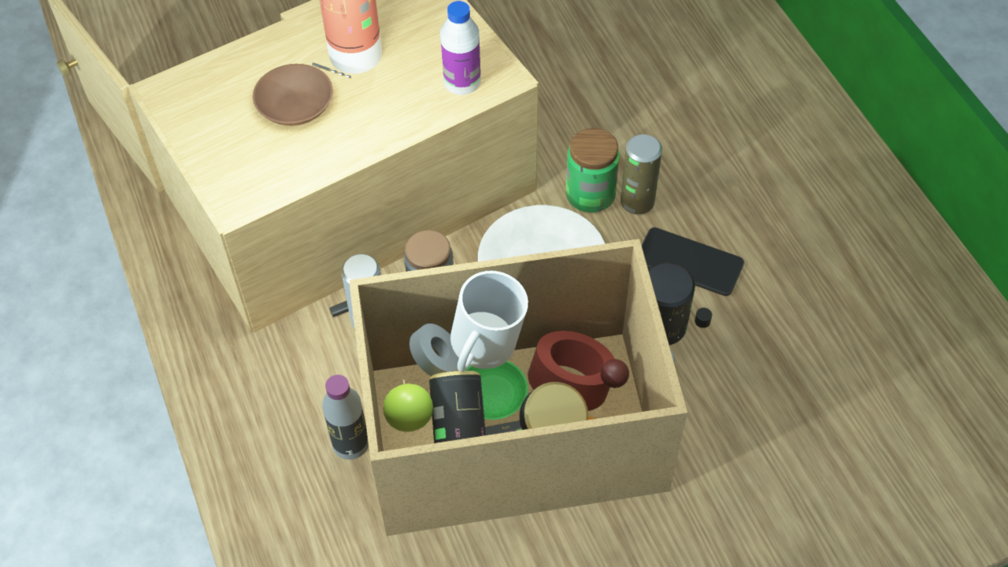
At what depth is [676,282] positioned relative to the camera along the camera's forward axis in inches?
70.23

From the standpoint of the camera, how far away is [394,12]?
1.902 meters

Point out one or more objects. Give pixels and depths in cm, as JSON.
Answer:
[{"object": "can", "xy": [552, 406], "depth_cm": 165.1}]

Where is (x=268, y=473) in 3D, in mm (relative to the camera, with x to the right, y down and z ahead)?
(-317, 257, 1748)

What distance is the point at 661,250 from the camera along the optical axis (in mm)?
1939

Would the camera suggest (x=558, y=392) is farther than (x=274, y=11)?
No

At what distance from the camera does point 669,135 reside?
6.810 feet

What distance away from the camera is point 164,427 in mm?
2701

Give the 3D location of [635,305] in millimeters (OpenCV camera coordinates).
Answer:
(176, 29, 1725)

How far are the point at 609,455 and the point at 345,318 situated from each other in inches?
19.11

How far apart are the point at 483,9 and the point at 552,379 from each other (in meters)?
0.796

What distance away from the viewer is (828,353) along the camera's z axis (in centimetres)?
184.5

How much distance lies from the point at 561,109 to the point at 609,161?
245mm

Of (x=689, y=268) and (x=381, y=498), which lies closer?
(x=381, y=498)

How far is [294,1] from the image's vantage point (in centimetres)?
225.5

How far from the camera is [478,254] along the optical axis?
1921 mm

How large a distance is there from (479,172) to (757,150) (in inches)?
18.54

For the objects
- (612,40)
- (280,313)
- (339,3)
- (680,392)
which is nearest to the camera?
(680,392)
